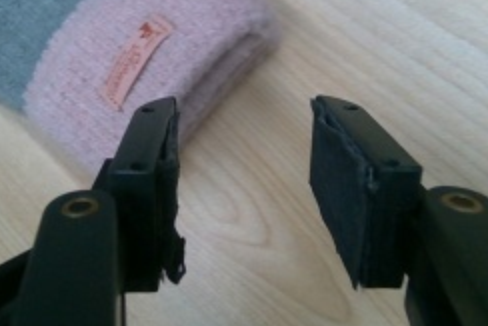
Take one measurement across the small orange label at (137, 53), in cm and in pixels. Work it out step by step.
Actual size ≈ 3.3 cm
Edge pixels: (109, 96), (161, 18)
Size in the image = √((161 - 109)² + (96 - 18)²) = 94 px
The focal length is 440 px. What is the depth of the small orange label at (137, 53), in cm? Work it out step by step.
Depth = focal length × actual size / size in the image = 440 × 3.3 / 94 = 15.4 cm
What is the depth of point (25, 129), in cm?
17.8
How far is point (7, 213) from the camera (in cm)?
17.5
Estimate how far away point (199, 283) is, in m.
0.157
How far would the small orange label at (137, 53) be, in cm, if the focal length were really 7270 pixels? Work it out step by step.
Depth = focal length × actual size / size in the image = 7270 × 3.3 / 94 = 255.2 cm
